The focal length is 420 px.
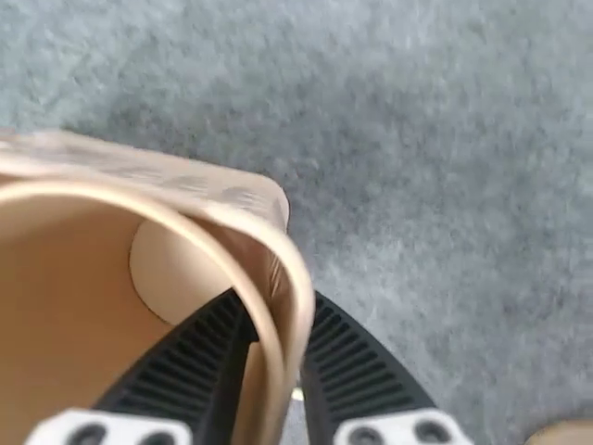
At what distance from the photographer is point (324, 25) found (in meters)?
0.23

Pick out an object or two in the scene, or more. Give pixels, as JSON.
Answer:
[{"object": "basket", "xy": [212, 189]}, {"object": "paper cup", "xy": [93, 307]}]

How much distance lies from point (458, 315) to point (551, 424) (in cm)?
8.8

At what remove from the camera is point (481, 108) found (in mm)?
238

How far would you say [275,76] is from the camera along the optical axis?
234 millimetres

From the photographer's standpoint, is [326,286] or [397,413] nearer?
[397,413]

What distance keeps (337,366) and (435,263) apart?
162 mm

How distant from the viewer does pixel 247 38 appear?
232 mm

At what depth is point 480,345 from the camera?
24.5 cm

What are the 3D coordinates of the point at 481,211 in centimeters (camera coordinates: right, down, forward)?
(10.1, -0.6, 24.1)

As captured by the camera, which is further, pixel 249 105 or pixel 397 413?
pixel 249 105

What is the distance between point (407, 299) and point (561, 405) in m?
0.11

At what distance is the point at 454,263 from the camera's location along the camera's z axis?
0.24 meters

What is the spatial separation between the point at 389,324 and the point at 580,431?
0.12m

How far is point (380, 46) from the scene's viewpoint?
9.24 inches

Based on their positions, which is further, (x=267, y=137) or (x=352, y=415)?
(x=267, y=137)

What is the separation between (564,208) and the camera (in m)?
0.24

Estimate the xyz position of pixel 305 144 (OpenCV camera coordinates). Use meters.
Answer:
(0.000, -0.045, 0.236)
